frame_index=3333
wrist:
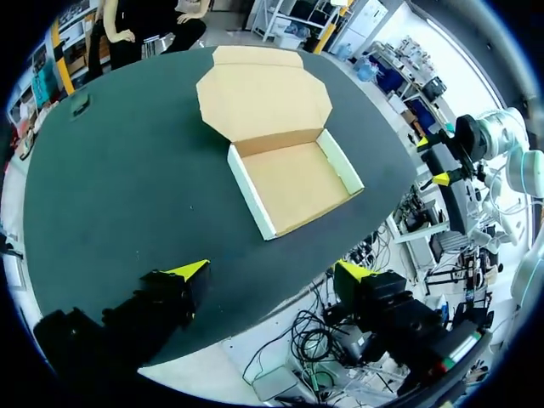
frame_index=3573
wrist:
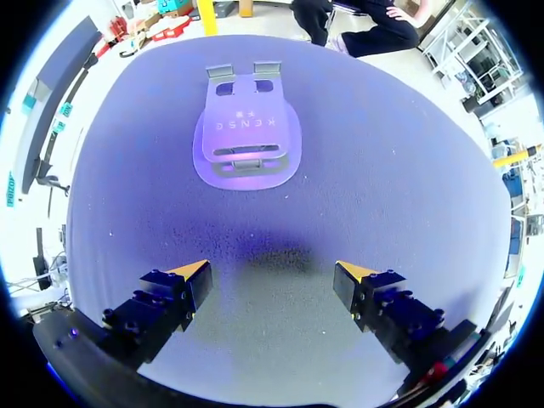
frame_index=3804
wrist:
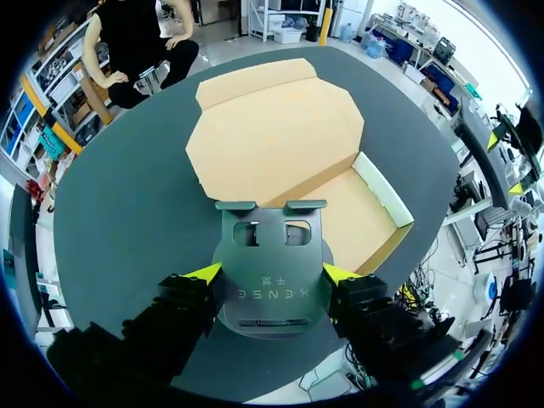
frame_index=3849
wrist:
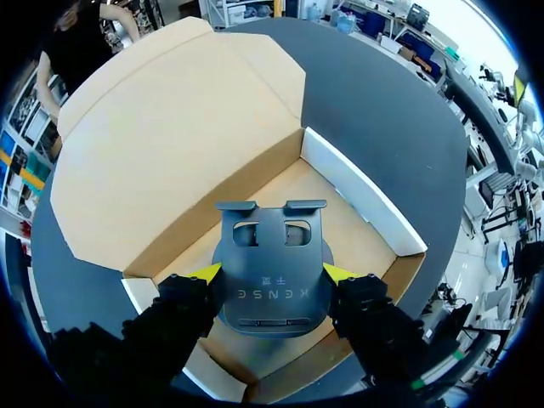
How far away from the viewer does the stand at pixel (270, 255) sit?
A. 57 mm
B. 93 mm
B. 93 mm
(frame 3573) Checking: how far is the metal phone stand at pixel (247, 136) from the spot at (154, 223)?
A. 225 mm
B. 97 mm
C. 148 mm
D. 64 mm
B. 97 mm
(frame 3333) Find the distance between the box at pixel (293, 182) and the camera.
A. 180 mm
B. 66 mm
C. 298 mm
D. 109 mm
C. 298 mm
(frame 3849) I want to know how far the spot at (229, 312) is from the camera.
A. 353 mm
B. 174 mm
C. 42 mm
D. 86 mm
D. 86 mm
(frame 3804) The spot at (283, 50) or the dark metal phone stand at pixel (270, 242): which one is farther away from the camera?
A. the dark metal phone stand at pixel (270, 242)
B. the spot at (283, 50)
B. the spot at (283, 50)
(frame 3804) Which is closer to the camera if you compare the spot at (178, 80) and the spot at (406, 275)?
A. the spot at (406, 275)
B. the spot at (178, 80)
A. the spot at (406, 275)
